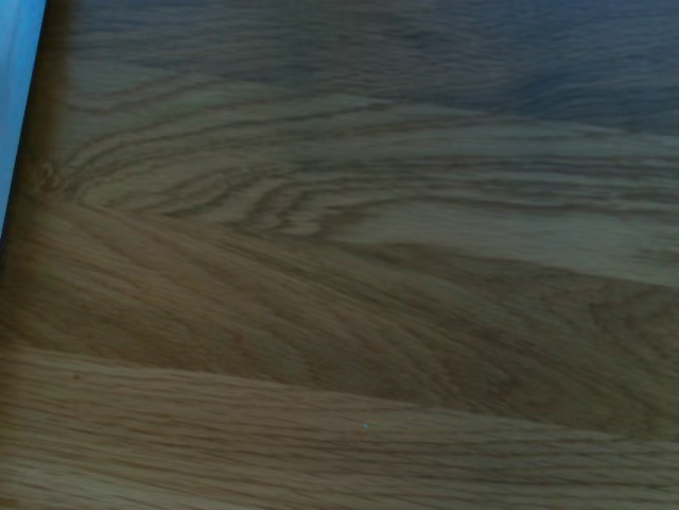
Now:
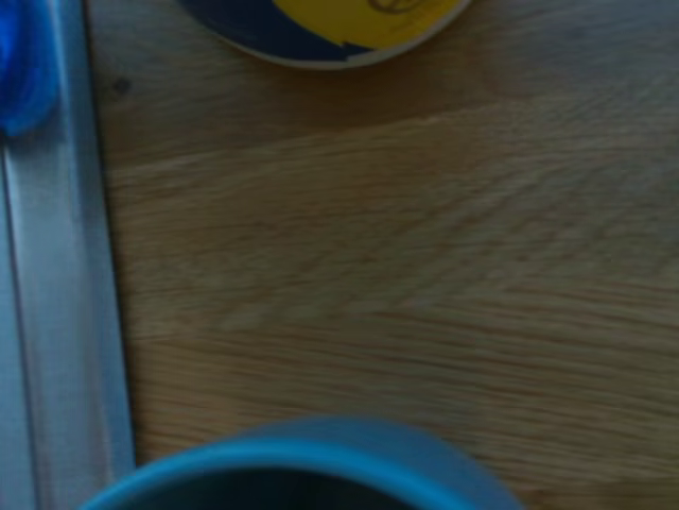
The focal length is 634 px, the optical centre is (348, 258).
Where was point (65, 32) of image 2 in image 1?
out of view
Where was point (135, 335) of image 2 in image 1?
out of view
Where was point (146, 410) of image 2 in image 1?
out of view
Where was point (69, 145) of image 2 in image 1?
out of view
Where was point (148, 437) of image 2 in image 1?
out of view
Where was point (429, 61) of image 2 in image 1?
out of view
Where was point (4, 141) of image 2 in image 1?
out of view
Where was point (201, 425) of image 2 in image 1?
out of view
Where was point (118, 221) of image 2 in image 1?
out of view
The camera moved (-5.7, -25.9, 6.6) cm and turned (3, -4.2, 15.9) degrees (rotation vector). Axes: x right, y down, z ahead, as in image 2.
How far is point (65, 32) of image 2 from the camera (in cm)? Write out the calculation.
Same point in image 1: out of view, so can't triangulate
Depth ≈ 18.1 cm
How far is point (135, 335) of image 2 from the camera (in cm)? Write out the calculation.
Same point in image 1: out of view, so can't triangulate
Depth ≈ 17.9 cm
